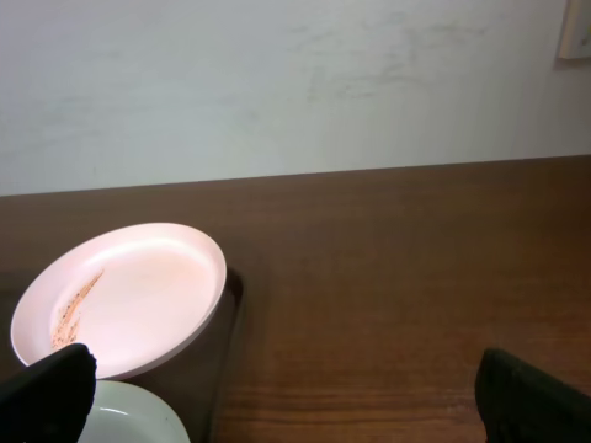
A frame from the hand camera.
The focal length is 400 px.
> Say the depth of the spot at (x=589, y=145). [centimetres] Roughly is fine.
60 cm
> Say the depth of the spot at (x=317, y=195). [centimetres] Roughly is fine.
56 cm
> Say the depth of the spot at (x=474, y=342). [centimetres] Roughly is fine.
31 cm
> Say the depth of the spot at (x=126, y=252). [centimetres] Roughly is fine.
41 cm
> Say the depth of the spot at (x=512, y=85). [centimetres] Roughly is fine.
56 cm
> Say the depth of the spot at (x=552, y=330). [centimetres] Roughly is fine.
32 cm
